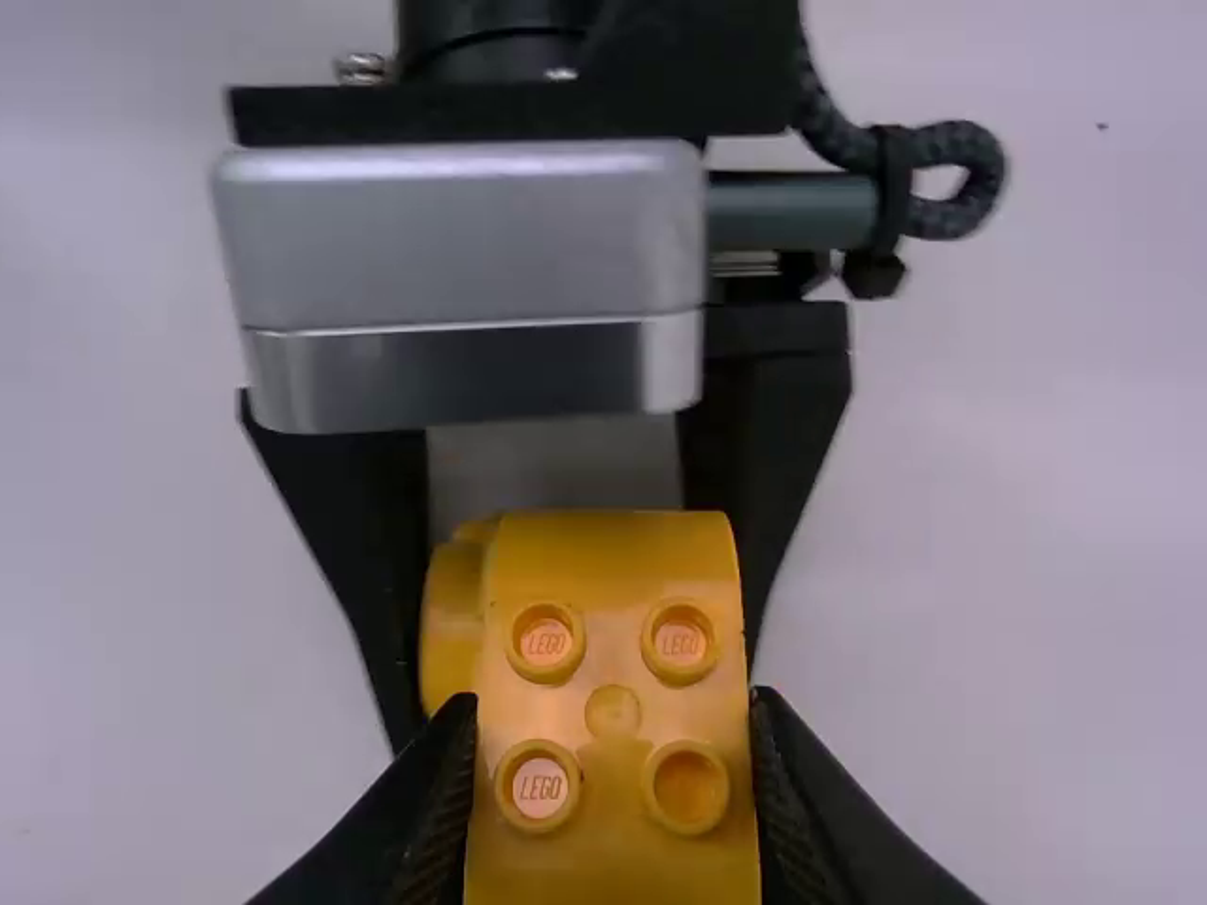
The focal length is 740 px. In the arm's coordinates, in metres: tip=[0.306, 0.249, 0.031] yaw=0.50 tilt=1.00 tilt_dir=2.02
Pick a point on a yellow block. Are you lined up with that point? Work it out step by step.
Yellow block: pixel (589, 626)
Going straight down, the gripper lands at: (611, 732)
Error right in the image ≈ -0.003 m
Error up in the image ≈ 0.009 m
Image right, in the arm's axes = (cos(yaw), sin(yaw)) = (cos(0.50), sin(0.50)) = (0.878, 0.479)
Image up, in the arm's axes = (-sin(yaw), cos(yaw)) = (-0.479, 0.878)
Move = error right × image right + error up × image up = -0.003 × (0.878, 0.479) + 0.009 × (-0.479, 0.878) = (-0.007, 0.006) m
New position = tip + move = (0.306, 0.249) + (-0.007, 0.006) = (0.299, 0.255) m
Distance to move = √((-0.007)² + 0.006²) = 0.009 m
Lined up (within 0.02 m)? 0.009 < 0.02, so yes
